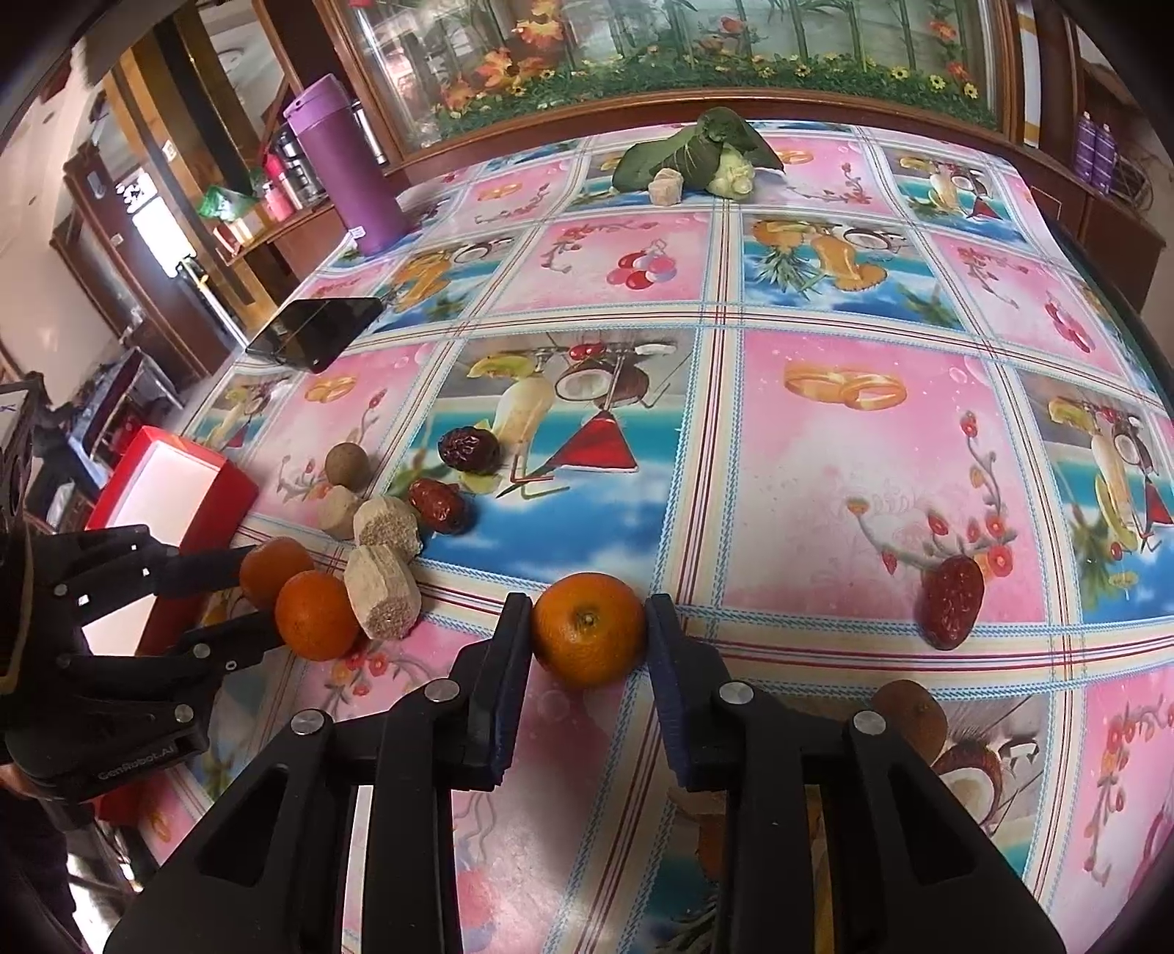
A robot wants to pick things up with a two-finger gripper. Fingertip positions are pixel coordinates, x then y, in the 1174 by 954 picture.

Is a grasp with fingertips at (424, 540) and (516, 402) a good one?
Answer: No

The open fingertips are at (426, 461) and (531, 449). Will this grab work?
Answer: Yes

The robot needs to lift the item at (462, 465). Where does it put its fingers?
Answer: [[426, 459], [528, 462]]

